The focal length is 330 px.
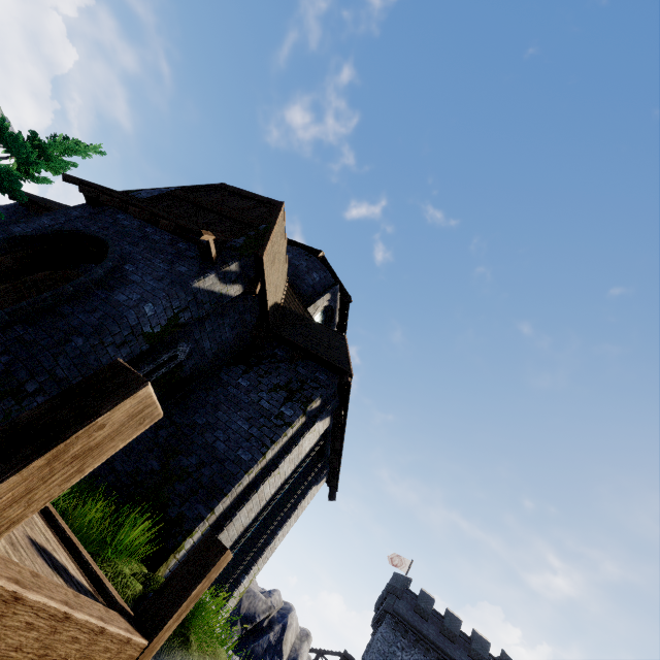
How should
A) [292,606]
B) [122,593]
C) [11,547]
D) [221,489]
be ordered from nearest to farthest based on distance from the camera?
[11,547]
[122,593]
[221,489]
[292,606]

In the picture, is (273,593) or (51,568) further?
(273,593)

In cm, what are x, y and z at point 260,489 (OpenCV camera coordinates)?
(-162, 372, 770)

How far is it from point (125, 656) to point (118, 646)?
305mm

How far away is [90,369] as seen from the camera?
20.6 ft

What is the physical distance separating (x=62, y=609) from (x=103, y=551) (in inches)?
135

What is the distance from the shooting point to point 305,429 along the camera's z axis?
882cm

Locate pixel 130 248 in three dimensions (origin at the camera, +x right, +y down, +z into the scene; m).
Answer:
(-5.18, -2.13, 8.56)

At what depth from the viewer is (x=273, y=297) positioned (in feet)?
34.5

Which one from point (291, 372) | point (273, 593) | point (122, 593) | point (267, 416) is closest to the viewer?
point (122, 593)

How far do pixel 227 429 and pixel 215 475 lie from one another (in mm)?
1146

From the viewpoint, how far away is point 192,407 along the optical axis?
8.50 m

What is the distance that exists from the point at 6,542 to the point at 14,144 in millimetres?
18598

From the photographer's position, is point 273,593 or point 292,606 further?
point 292,606

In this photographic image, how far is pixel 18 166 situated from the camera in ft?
48.5

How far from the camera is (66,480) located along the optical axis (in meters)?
1.75

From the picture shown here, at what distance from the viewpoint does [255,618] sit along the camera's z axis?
10.5 m

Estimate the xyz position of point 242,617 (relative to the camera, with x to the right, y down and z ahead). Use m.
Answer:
(-2.72, 8.96, 10.30)

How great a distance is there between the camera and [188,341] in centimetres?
830

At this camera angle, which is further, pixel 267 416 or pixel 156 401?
pixel 267 416

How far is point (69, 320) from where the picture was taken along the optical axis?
6.28m

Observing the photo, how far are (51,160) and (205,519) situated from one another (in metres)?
18.0

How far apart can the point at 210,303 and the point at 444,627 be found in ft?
120
